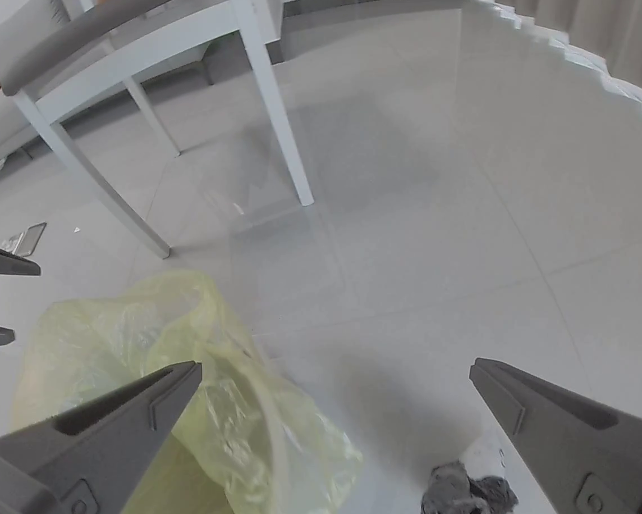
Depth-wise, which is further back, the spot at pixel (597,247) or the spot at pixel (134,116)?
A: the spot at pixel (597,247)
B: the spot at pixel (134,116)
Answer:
B
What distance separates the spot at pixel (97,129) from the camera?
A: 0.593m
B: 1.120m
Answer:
B
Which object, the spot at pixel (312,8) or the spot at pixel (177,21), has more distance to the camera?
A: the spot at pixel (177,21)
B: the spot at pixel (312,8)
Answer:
B
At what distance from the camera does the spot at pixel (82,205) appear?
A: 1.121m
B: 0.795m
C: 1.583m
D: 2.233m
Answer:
B
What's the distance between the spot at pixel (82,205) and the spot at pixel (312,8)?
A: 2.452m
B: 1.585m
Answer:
B
